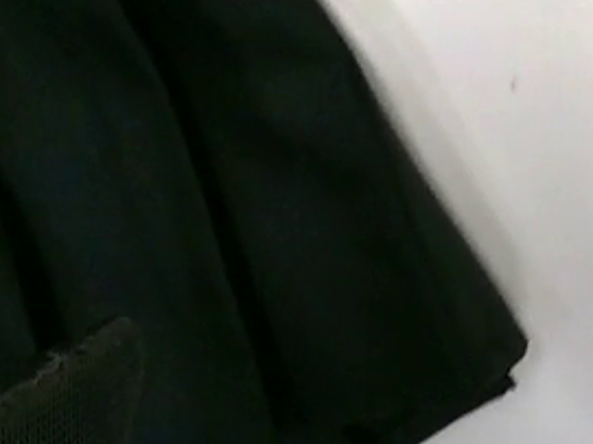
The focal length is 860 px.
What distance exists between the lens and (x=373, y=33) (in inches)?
8.51

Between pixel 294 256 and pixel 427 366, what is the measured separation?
44 millimetres

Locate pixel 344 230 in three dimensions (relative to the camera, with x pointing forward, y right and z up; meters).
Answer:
(0.213, 0.012, -0.002)

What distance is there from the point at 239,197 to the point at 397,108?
46 mm

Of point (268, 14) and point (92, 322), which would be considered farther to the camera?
point (92, 322)

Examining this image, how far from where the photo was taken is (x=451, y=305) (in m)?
0.22

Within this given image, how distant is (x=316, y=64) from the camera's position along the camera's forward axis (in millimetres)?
203

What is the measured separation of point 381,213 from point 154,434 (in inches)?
3.18

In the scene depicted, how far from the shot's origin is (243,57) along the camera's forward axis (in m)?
0.20

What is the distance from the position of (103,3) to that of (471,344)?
12.2cm

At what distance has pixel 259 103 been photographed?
0.21 m

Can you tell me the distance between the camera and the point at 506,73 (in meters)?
0.22

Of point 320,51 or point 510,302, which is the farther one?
point 510,302

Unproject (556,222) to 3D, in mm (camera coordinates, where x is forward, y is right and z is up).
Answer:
(221, 69, 0)

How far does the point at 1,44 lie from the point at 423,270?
0.374 ft

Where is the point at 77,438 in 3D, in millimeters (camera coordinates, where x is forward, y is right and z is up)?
(126, -30, -31)

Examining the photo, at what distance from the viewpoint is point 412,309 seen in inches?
8.49

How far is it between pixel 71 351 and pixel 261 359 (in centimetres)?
9.8

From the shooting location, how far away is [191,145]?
0.704 ft

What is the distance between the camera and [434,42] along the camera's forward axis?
0.708 feet

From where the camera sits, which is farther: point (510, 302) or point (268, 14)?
point (510, 302)
